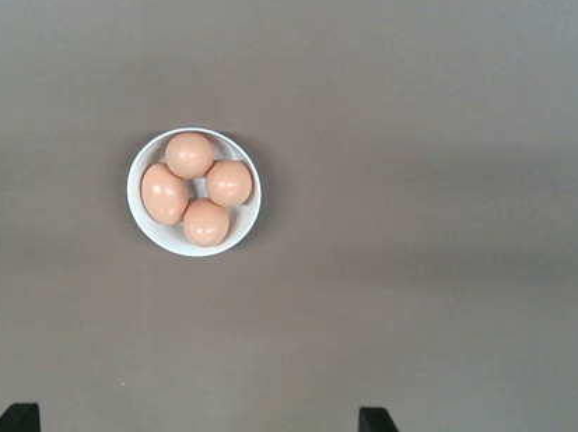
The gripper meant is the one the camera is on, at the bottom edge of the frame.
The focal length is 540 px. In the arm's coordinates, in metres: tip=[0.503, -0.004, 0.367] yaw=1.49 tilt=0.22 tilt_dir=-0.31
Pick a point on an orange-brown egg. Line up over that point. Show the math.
Orange-brown egg: at (206, 220)
Spot straight below the gripper: (242, 168)
Gap right in the picture ≈ -0.031 m
Gap up in the picture ≈ -0.045 m
Picture right, in the arm's axes = (cos(yaw), sin(yaw)) = (cos(1.49), sin(1.49)) = (0.081, 0.997)
Picture up, in the arm's axes = (-sin(yaw), cos(yaw)) = (-0.997, 0.081)
Move = gap right * picture right + gap up * picture up = -0.031 * (0.081, 0.997) + (-0.045) * (-0.997, 0.081) = (0.042, -0.035) m
New position = tip + move = (0.503, -0.004) + (0.042, -0.035) = (0.545, -0.039) m
Distance to move = sqrt(0.042^2 + (-0.035)^2) = 0.055 m
Lined up to begin with (within 0.02 m)? 0.055 >= 0.02, so no
